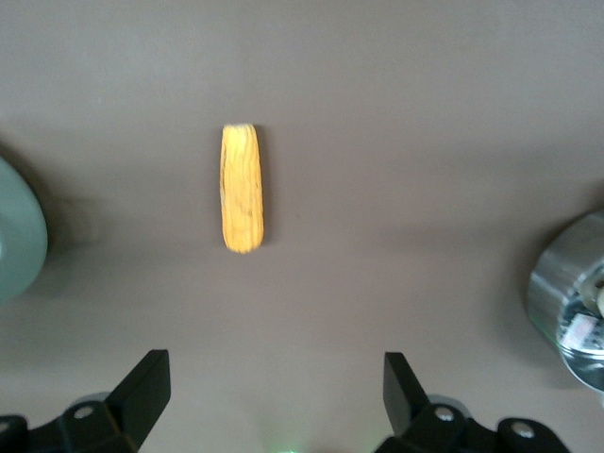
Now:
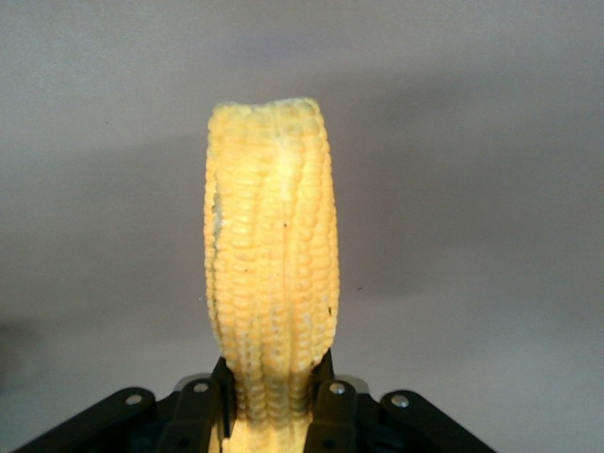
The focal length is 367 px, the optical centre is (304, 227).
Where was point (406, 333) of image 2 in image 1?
[327, 252]
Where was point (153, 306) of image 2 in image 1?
[170, 203]
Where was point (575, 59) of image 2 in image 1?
[432, 82]
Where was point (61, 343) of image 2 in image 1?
[113, 219]
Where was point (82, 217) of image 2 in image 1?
[140, 139]
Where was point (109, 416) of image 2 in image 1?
on the gripper
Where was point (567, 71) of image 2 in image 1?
[427, 88]
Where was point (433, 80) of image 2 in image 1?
[345, 84]
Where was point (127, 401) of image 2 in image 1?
on the gripper
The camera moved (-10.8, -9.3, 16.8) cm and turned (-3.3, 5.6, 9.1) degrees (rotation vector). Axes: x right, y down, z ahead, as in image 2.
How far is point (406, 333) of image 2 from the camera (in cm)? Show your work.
Match in image 1: (327, 252)
Lens distortion: small
Without the rotation = (327, 252) rotated by (3.3, -5.6, -9.1) degrees = (293, 230)
Disparity in x = 293 - 406 = -113 px
Pixels from centre = 293 - 304 = -11 px
Depth = (focal length × move right - pixels from centre × move ahead) / disparity = (367 × (-10.8) - (-11) × 16.8) / (-113) = (-3963.6 - (-184.8)) / (-113) = -3778.8 / (-113) = 33.4 cm
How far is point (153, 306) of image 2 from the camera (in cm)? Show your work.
Match in image 1: (170, 203)
Lens distortion: small
Without the rotation = (170, 203) rotated by (3.3, -5.6, -9.1) degrees = (123, 206)
Disparity in y = 206 - 306 = -100 px
Pixels from centre = 206 - 227 = -21 px
Depth = (focal length × move down - pixels from centre × move ahead) / disparity = (367 × (-9.3) - (-21) × 16.8) / (-100) = (-3413.1 - (-352.8)) / (-100) = -3060.3 / (-100) = 30.6 cm
